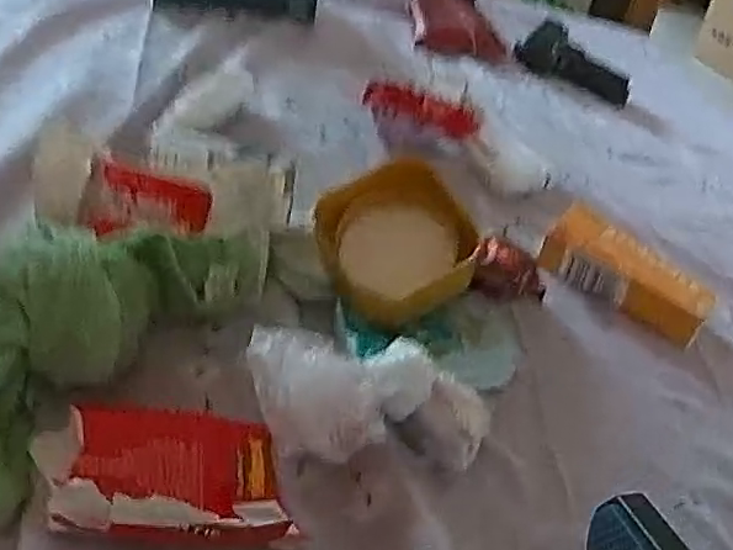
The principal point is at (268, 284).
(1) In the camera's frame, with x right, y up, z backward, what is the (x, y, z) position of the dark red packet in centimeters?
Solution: [17.2, 23.9, -66.1]
